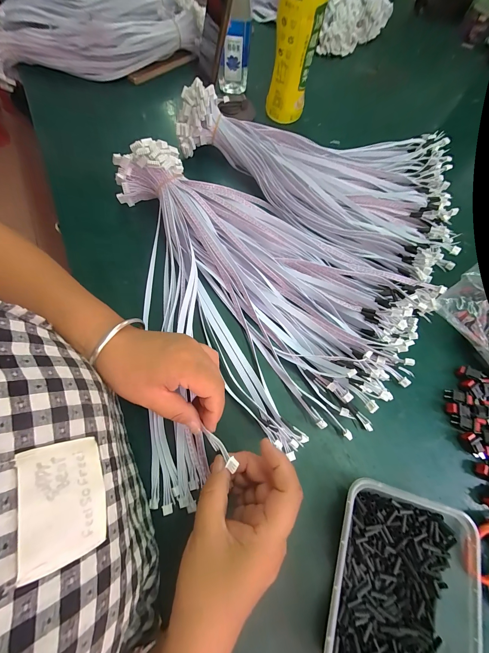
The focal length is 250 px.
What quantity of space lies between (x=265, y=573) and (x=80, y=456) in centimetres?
13.7

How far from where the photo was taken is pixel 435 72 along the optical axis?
525mm

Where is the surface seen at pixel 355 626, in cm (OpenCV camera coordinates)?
(9.2, 24.9, 21.1)

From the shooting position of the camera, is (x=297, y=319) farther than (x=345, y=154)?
No

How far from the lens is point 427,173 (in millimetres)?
383

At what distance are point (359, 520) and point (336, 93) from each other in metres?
0.706

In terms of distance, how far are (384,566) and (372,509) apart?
0.053 meters

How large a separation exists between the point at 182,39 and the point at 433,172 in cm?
52.0

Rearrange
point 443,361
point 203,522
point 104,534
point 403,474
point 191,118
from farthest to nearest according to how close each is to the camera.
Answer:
1. point 191,118
2. point 443,361
3. point 403,474
4. point 203,522
5. point 104,534

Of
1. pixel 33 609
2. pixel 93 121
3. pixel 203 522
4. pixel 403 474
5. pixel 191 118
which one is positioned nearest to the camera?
pixel 33 609

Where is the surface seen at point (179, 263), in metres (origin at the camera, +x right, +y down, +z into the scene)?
(-0.083, -0.081, 0.327)

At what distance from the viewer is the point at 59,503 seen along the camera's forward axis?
133mm

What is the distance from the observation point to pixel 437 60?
53.9 cm

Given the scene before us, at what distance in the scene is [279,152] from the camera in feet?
1.247

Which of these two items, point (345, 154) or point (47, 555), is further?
point (345, 154)

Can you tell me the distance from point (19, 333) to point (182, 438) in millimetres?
166

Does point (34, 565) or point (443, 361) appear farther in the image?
point (443, 361)

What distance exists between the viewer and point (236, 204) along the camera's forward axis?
1.047ft

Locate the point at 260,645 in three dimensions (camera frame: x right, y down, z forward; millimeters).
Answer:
(14, 277, 220)

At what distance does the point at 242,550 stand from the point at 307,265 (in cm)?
28.1

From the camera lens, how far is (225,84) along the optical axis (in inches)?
18.47

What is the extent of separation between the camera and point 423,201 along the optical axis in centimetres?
35.4

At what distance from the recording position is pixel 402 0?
0.594 m
